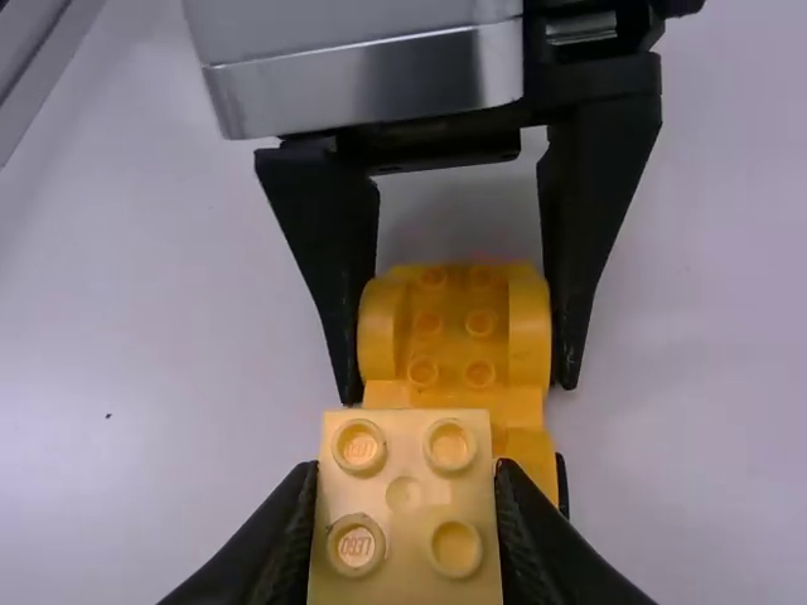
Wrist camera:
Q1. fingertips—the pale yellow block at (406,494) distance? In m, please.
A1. ~0.009 meters.

